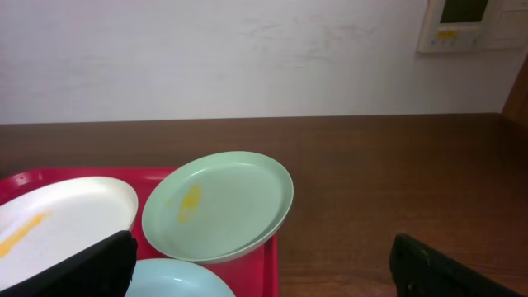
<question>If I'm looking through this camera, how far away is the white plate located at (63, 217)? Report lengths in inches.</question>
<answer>13.6 in.</answer>
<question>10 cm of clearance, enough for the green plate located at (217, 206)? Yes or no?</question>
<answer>No.</answer>
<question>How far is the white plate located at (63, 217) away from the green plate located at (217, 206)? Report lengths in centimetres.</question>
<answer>20.2 cm.</answer>
